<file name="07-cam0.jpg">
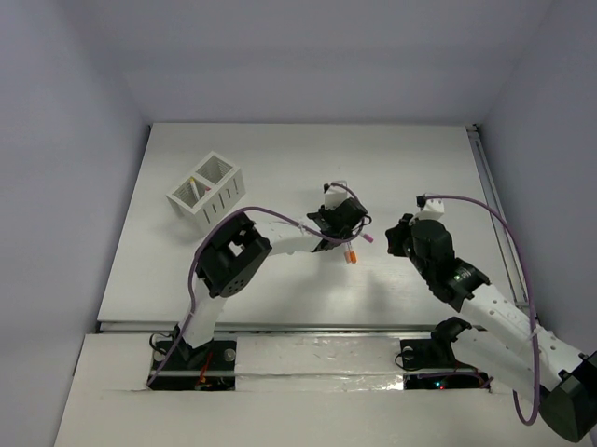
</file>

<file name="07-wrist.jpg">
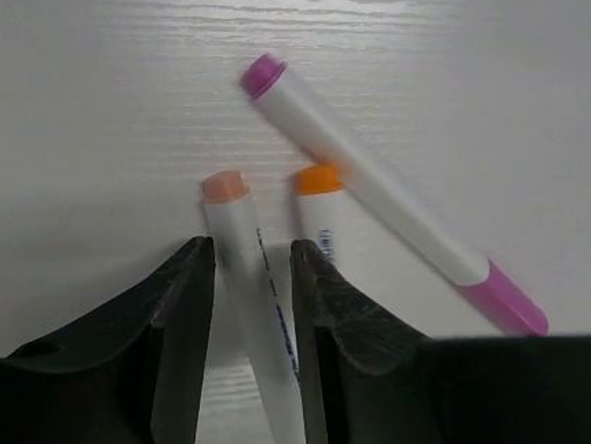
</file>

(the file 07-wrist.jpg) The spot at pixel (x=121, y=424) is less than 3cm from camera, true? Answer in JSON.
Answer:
{"answer": false}
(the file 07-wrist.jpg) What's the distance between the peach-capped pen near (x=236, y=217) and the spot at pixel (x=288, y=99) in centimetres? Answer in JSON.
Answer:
{"answer_cm": 3.4}
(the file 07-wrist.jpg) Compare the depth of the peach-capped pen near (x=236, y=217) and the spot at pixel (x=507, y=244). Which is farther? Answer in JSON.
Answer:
{"answer": "spot at pixel (x=507, y=244)"}
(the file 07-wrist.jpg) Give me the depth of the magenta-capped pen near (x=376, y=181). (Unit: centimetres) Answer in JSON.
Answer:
{"answer_cm": 15.3}
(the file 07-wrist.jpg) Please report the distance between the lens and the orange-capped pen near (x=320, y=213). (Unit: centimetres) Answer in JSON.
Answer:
{"answer_cm": 15.3}
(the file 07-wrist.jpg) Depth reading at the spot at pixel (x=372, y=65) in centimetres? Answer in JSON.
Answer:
{"answer_cm": 15.4}
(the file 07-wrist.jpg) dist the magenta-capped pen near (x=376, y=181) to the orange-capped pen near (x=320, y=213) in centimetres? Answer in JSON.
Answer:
{"answer_cm": 1.8}
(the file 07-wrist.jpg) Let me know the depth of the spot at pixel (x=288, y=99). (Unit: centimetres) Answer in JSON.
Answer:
{"answer_cm": 14.3}
